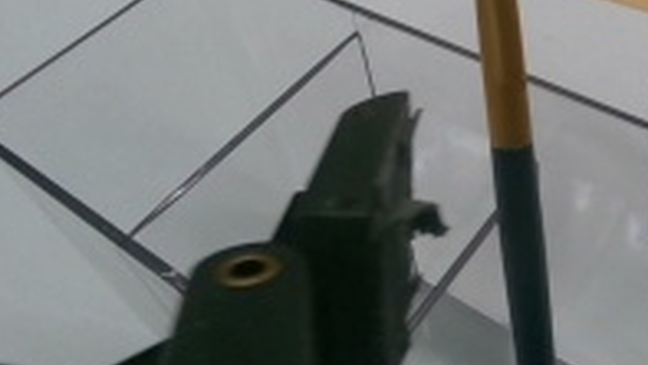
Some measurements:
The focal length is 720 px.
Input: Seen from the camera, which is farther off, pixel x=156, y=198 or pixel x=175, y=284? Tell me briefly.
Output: Pixel x=156, y=198 is further away.
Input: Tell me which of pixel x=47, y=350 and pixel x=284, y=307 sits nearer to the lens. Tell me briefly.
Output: The closer one is pixel x=284, y=307.
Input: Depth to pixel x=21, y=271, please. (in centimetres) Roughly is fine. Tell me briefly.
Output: 25 cm or so.
